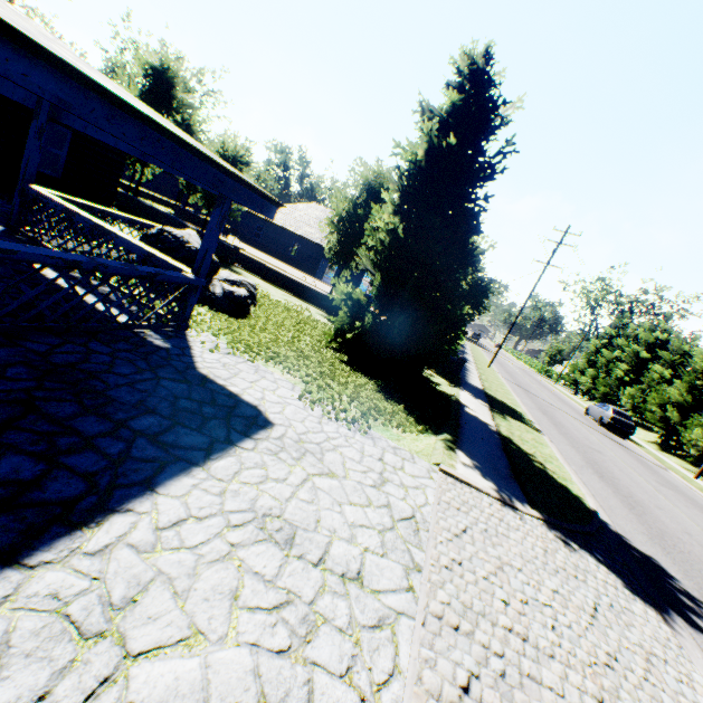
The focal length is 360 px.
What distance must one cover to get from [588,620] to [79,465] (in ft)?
17.9

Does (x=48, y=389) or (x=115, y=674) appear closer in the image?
(x=115, y=674)

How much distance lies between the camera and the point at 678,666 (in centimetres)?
401

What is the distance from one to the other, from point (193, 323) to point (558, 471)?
9505 millimetres

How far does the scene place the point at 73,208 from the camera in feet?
24.7

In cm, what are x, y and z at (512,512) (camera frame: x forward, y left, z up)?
(578, -260, -260)

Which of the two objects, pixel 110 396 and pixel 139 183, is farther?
pixel 139 183

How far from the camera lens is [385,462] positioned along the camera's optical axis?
5.55 m

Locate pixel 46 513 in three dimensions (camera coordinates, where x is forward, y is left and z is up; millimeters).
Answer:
(2495, 2149, -1140)

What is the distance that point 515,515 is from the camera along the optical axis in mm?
5717

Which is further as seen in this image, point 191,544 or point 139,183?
point 139,183

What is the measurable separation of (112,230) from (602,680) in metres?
9.79

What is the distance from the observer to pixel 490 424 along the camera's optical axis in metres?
10.7

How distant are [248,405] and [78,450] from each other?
234 centimetres

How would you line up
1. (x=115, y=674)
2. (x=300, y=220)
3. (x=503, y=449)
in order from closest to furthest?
1. (x=115, y=674)
2. (x=503, y=449)
3. (x=300, y=220)

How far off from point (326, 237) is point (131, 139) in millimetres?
14783

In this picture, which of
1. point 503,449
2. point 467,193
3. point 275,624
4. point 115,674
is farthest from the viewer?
point 467,193

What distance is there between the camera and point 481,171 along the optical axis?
1138 cm

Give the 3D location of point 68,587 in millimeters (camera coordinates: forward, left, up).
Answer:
(2146, 1713, -1428)

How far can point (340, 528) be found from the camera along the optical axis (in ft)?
12.2

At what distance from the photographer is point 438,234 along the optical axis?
11.0 m

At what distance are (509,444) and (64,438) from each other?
9.36 meters

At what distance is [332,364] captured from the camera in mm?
9245
